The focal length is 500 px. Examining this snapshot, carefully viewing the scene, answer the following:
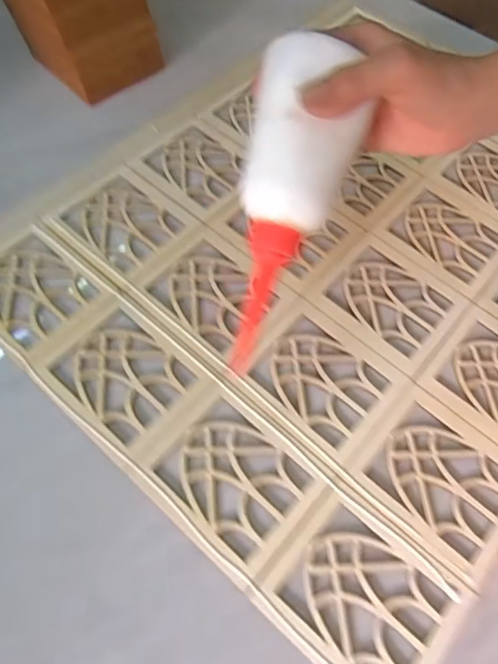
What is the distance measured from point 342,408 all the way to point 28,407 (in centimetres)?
17.7

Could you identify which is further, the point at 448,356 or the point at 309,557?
the point at 448,356

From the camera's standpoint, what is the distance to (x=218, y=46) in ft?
1.495

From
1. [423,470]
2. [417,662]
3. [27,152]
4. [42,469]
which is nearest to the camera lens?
[417,662]

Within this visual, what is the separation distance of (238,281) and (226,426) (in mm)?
95

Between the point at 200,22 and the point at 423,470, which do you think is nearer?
the point at 423,470

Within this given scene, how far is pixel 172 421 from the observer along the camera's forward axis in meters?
0.296

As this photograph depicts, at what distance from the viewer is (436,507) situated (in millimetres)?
260

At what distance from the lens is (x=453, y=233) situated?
33.4 centimetres

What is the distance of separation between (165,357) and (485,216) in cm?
24.0

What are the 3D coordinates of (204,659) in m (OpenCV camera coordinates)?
(-0.017, 0.149, 0.248)

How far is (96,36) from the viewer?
387 mm

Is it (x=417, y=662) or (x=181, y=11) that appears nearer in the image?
(x=417, y=662)

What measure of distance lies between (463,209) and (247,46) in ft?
0.841

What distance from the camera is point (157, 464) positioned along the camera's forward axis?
28.7 centimetres

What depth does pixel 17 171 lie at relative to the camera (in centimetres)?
40.5

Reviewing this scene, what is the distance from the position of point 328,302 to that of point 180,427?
11.6cm

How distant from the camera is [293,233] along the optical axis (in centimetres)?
26.3

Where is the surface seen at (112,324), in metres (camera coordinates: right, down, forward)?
(-0.079, -0.006, 0.329)

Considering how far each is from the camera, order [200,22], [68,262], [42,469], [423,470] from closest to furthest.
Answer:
1. [423,470]
2. [42,469]
3. [68,262]
4. [200,22]

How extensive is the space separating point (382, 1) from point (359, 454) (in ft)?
1.524

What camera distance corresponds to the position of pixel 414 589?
244 mm

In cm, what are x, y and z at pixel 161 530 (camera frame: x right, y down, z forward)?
(-4.1, 9.9, 27.4)
